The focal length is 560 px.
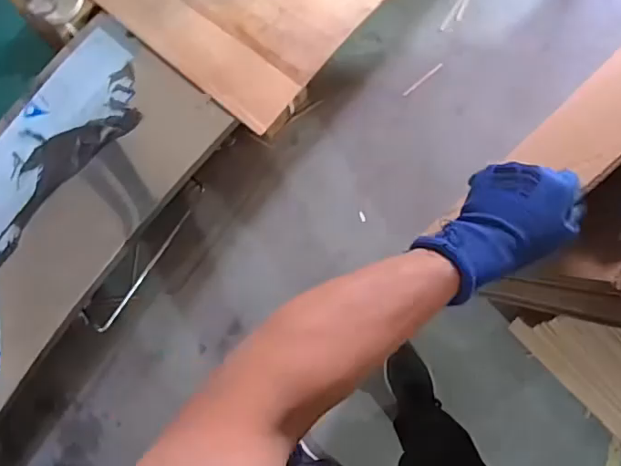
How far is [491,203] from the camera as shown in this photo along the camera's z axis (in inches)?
16.69

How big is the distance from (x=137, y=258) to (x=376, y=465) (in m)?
0.74

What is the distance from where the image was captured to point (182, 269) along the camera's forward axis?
133.3cm

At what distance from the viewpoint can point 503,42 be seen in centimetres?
136.3

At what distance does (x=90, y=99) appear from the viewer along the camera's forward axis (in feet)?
4.05

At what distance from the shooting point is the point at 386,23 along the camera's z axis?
140.9cm

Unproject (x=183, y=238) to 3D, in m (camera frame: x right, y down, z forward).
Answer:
(-0.309, 0.017, 1.339)

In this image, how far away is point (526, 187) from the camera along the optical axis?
415 mm

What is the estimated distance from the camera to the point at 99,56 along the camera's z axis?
124.5cm

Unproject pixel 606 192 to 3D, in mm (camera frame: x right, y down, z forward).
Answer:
(369, -47, 633)

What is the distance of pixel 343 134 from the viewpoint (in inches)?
53.94

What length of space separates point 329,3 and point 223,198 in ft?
1.70

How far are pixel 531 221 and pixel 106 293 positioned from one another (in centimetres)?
115.3

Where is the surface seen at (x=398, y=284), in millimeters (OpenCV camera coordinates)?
(59, 35, 372)

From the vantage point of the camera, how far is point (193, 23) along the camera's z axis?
3.938 feet
